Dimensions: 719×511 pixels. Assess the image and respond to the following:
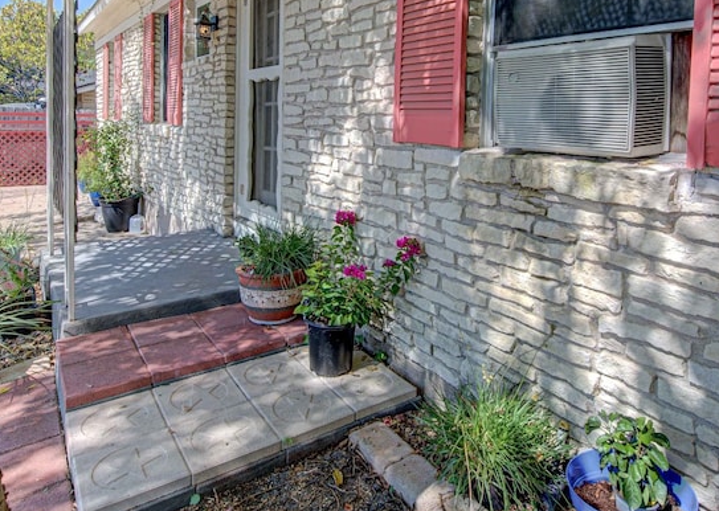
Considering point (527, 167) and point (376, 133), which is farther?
point (376, 133)

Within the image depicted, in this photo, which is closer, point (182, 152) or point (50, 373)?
point (50, 373)

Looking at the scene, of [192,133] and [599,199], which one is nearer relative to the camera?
[599,199]

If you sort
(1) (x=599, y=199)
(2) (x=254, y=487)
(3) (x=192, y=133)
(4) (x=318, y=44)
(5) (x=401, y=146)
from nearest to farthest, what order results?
(1) (x=599, y=199) < (2) (x=254, y=487) < (5) (x=401, y=146) < (4) (x=318, y=44) < (3) (x=192, y=133)

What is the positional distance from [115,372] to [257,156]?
2879 millimetres

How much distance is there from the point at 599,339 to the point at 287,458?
57.0 inches

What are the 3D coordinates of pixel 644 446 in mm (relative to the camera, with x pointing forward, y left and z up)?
(1841, -924, -621)

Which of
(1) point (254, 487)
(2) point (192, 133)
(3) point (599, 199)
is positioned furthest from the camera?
(2) point (192, 133)

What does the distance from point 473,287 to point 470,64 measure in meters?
1.07

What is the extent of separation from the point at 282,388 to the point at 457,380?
3.02ft

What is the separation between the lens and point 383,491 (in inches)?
95.9

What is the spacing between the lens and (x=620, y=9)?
2091mm

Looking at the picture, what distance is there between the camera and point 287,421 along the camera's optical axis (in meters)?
2.74

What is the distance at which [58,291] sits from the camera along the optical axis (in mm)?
4137

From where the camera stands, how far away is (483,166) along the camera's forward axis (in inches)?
102

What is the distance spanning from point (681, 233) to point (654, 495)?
83 cm

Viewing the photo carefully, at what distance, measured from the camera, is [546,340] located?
2388 millimetres

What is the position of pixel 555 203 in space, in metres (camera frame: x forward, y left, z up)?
(2.28, -0.79, 0.21)

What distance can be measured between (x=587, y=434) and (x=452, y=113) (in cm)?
154

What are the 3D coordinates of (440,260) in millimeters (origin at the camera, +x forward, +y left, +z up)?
(2969, -421, -24)

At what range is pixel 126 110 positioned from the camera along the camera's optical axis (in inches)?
366

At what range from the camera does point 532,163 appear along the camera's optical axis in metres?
2.34

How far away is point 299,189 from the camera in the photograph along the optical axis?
14.2 ft
